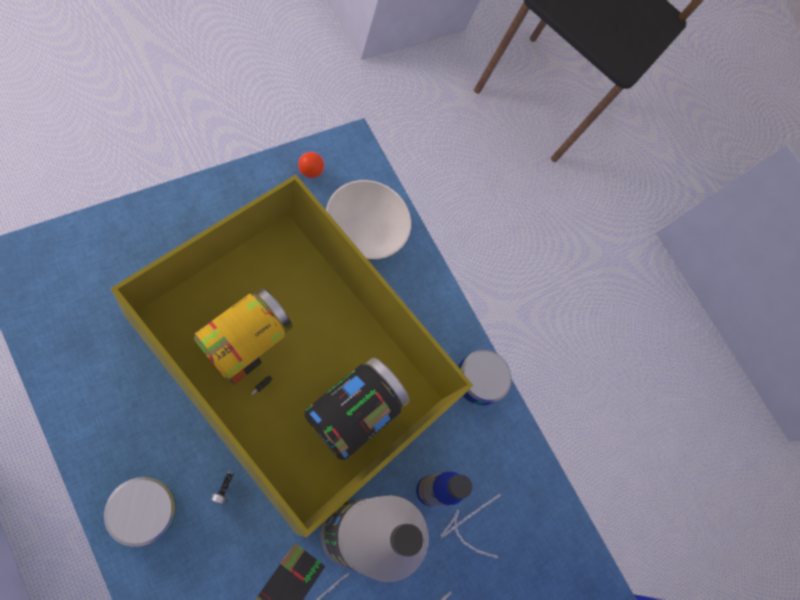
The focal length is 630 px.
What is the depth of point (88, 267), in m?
0.923
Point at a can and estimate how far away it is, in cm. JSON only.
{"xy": [486, 377], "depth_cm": 98.8}
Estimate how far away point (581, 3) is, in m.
1.948
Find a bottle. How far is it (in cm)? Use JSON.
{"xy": [377, 537], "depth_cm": 64.2}
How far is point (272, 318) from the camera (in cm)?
82.9
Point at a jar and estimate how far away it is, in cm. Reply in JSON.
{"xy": [357, 408], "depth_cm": 80.4}
